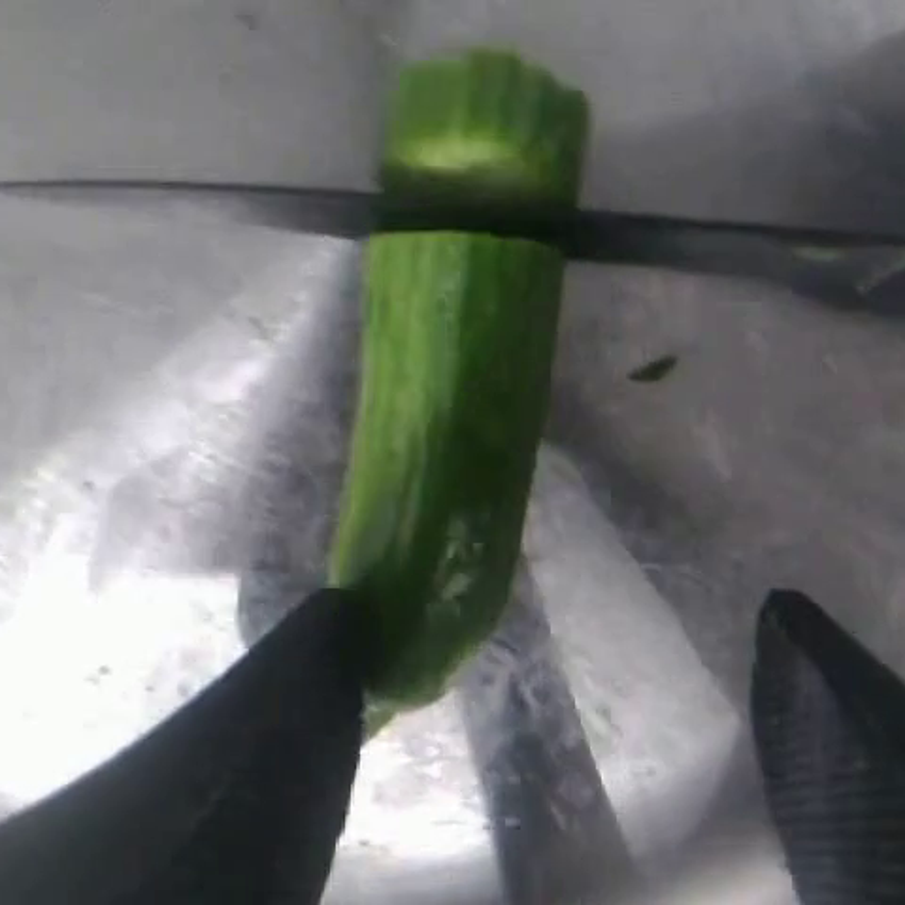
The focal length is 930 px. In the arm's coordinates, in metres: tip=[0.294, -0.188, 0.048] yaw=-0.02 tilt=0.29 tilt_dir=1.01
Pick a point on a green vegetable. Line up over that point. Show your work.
Green vegetable: at (485, 131)
Going straight down, the gripper lands at: (534, 601)
Gap right in the picture ≈ -0.009 m
Gap up in the picture ≈ 0.067 m
Picture right, in the arm's axes = (cos(yaw), sin(yaw)) = (cos(-0.02), sin(-0.02)) = (1.000, -0.020)
Picture up, in the arm's axes = (-sin(yaw), cos(yaw)) = (0.020, 1.000)
Move = gap right × picture right + gap up × picture up = -0.009 × (1.000, -0.020) + 0.067 × (0.020, 1.000) = (-0.008, 0.067) m
Target = tip + move = (0.294, -0.188) + (-0.008, 0.067) = (0.286, -0.121) m
Distance to move = √((-0.008)² + 0.067²) = 0.067 m
Lined up before moving (within 0.02 m)? 0.067 ≥ 0.02, so no
